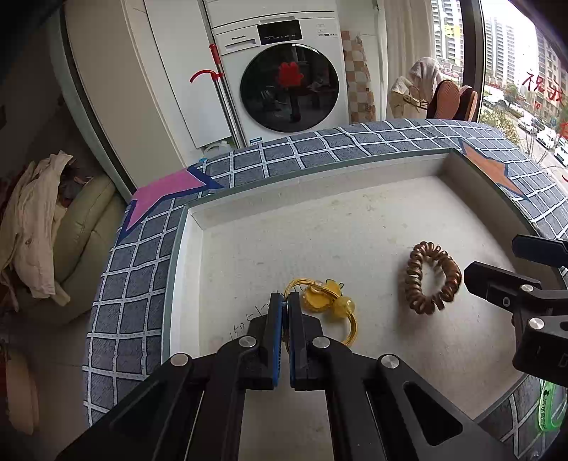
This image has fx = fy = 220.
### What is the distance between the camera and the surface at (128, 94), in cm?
about 49.0 centimeters

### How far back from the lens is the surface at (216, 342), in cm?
about 13.1 centimeters

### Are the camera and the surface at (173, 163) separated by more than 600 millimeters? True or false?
true

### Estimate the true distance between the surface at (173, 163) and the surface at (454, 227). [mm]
about 918 millimeters

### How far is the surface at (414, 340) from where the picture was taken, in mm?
about 107 millimeters

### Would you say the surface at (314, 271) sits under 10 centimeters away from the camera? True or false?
false

